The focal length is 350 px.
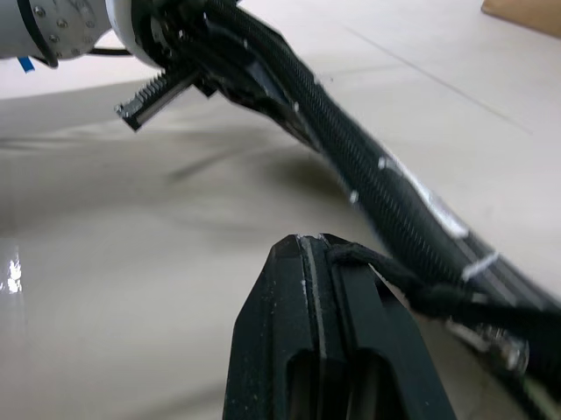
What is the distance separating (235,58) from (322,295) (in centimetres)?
13.6

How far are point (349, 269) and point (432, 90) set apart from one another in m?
0.32

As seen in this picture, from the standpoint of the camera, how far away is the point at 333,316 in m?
0.06

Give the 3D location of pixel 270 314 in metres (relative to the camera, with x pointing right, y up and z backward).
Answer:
(-0.001, -0.019, -0.062)

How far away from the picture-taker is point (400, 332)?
6.0cm

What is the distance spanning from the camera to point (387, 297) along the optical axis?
67 mm

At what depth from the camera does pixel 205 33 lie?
17.4 cm

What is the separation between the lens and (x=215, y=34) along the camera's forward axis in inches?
6.75

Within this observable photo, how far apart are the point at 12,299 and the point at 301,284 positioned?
0.18 metres

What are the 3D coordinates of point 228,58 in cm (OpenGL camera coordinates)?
(-2.3, 7.3, -16.6)

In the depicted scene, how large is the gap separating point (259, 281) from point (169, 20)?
15.8 centimetres

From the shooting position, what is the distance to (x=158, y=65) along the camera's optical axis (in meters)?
0.19

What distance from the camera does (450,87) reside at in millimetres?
332

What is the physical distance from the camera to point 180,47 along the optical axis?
180 millimetres

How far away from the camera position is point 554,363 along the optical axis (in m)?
0.08

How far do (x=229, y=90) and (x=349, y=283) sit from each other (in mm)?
154

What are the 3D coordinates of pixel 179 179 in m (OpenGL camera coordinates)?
(-0.064, 0.020, -0.229)
